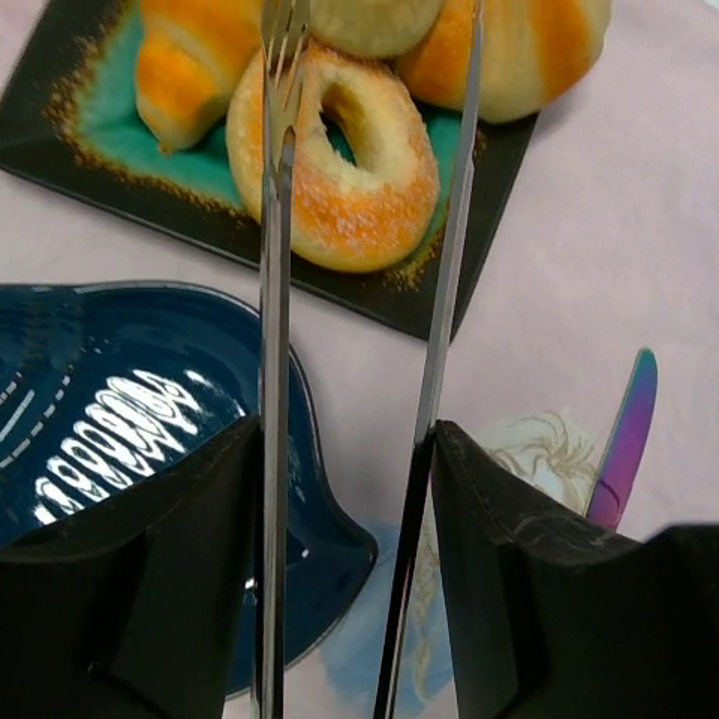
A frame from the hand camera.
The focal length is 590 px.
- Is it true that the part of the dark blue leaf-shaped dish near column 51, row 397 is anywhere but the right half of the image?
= yes
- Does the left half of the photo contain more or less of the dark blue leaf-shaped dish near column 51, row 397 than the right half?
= more
